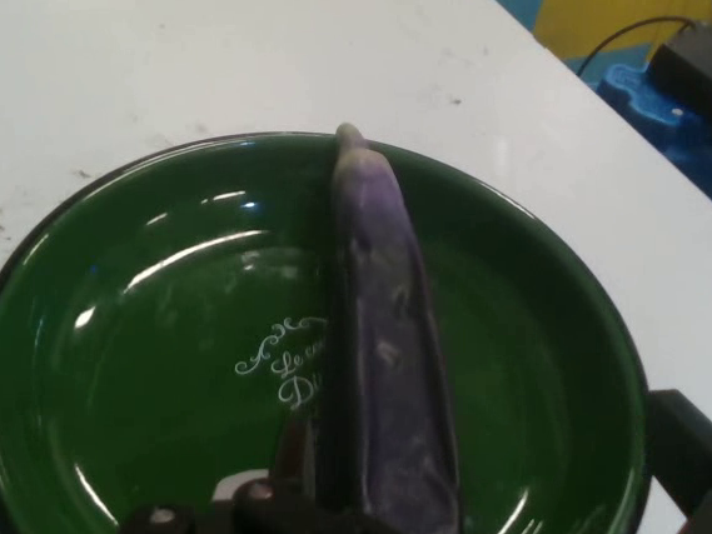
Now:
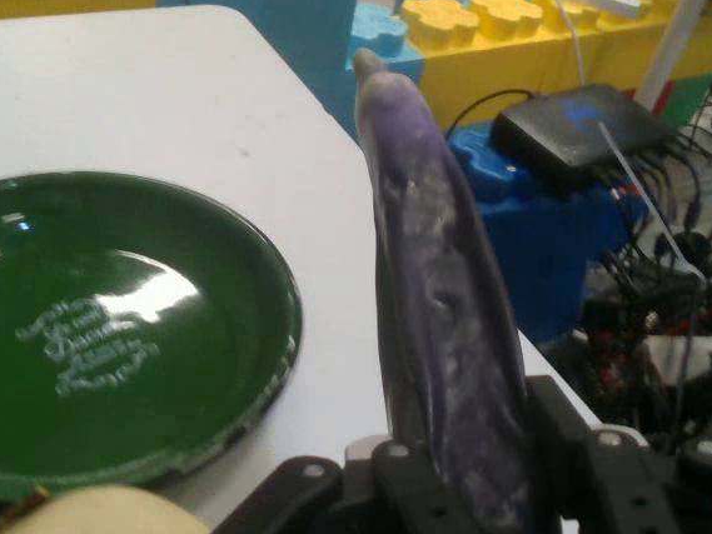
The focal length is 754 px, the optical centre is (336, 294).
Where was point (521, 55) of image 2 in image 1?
out of view
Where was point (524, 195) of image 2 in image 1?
[691, 143]
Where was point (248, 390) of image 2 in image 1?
[585, 468]
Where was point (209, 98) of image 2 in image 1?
[395, 28]
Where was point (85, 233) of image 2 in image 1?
[296, 220]
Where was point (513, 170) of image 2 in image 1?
[680, 113]
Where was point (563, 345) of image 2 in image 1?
out of view
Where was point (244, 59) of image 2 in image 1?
out of view
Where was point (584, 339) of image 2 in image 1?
out of view
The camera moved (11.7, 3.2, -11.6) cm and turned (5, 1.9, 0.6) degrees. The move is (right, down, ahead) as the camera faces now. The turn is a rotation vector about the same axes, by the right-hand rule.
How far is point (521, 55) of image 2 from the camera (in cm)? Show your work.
In image 1: out of view, so can't triangulate
Depth by eye ≈ 136.2 cm
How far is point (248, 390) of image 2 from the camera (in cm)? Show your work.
In image 1: (585, 468)
Lens distortion: small
Without the rotation = (585, 468) rotated by (-5, -1.9, -0.6) degrees = (565, 534)
Disparity in x = 565 − 248 = 317 px
Pixels from centre = 565 − 336 = 229 px
Depth = (focal length × move right − pixels from centre × move ahead) ÷ disparity = (754 × 11.7 − 229 × (-11.6)) ÷ 317 = (8821.8 − (-2656.4)) ÷ 317 = 11478.2 ÷ 317 = 36.2 cm
